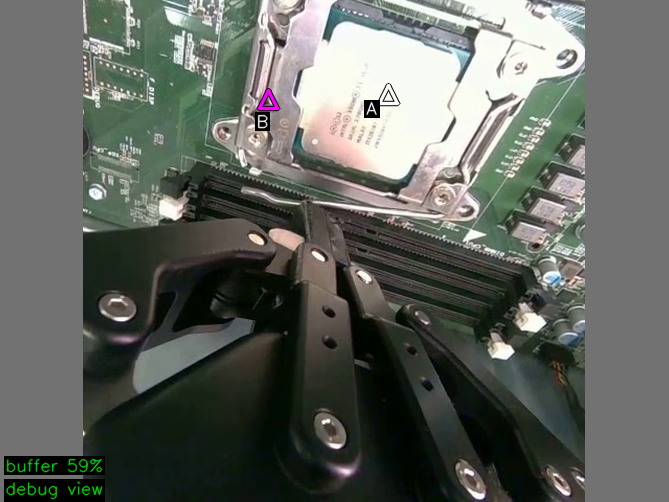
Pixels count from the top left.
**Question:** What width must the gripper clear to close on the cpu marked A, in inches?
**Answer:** 1.9

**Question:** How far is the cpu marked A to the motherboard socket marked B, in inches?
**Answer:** 1.5

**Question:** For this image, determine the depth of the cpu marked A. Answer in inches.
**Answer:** 5.0

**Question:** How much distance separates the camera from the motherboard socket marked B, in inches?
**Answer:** 5.4

